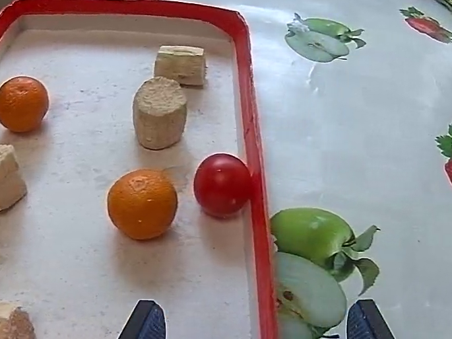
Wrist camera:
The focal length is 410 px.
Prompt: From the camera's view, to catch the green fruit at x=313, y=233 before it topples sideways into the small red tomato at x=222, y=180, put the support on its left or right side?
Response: Left

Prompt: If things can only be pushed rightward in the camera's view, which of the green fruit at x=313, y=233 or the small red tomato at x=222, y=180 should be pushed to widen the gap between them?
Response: The green fruit

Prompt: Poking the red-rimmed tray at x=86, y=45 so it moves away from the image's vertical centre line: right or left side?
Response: Right

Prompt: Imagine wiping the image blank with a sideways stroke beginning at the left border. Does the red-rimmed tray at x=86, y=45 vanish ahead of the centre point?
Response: Yes

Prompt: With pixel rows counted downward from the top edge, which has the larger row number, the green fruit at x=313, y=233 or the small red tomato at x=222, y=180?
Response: The green fruit

